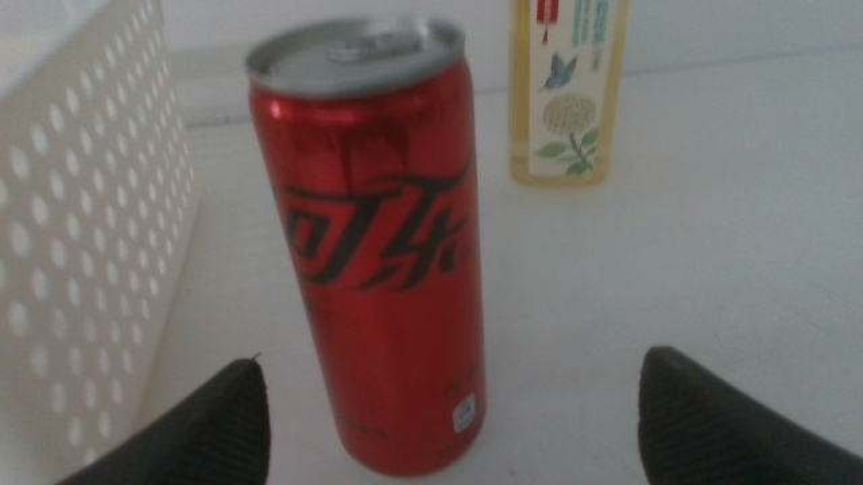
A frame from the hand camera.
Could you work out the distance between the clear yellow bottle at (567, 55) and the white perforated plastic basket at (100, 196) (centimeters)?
22.0 centimeters
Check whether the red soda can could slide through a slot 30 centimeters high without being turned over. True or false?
true
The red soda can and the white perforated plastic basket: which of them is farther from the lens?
the white perforated plastic basket
